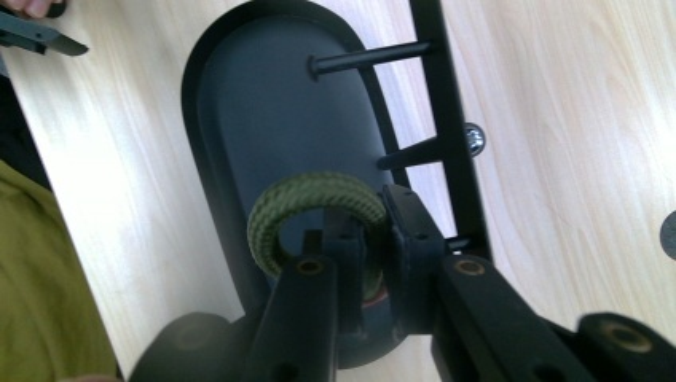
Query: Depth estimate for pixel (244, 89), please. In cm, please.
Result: 29.2 centimetres.
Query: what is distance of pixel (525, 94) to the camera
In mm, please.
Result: 301 millimetres.
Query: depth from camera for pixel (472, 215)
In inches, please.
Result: 4.4 inches.
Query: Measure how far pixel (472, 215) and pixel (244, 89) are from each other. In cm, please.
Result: 23.6 centimetres.
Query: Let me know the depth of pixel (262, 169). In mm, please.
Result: 295 millimetres.
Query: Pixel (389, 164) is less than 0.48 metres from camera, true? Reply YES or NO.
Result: YES.
